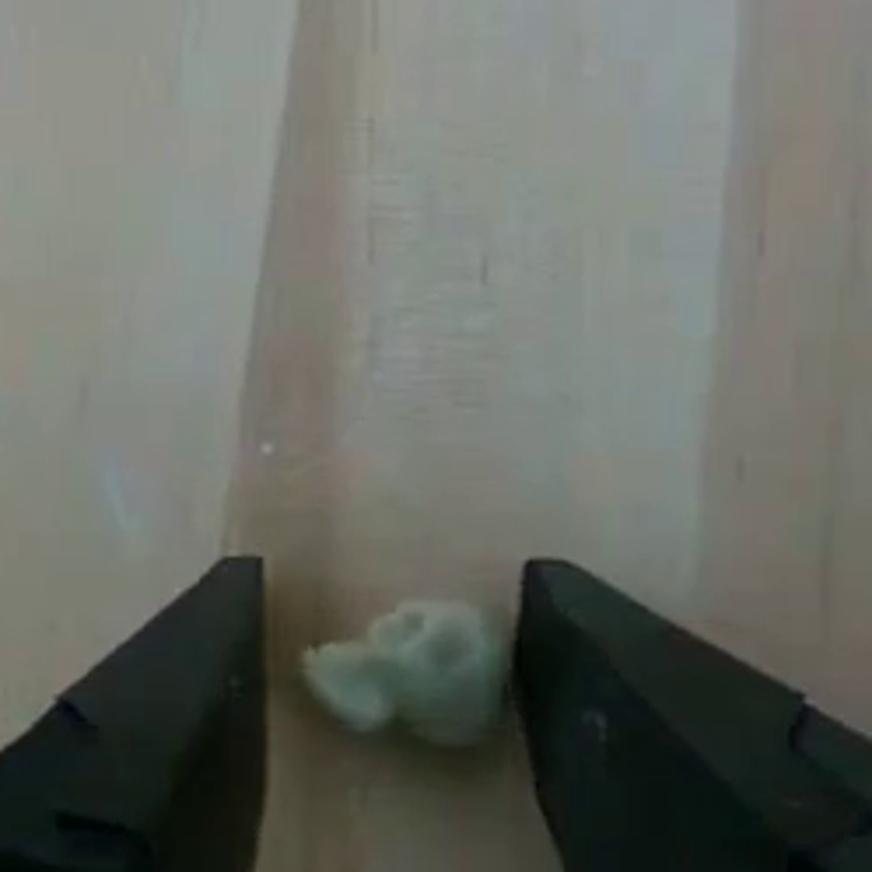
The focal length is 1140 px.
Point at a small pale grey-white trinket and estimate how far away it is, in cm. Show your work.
Location: (414, 670)
Edge pixels: (306, 650), (507, 684)
Apparent size = √((507 - 306)² + (684 - 650)²) = 204 px
Actual size ≈ 1.9 cm
Distance = focal length · actual size / apparent size = 1140 · 1.9 / 204 = 10.6 cm
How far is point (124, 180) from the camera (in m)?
0.115
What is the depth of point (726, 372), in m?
0.109
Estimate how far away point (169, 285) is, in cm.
11.3
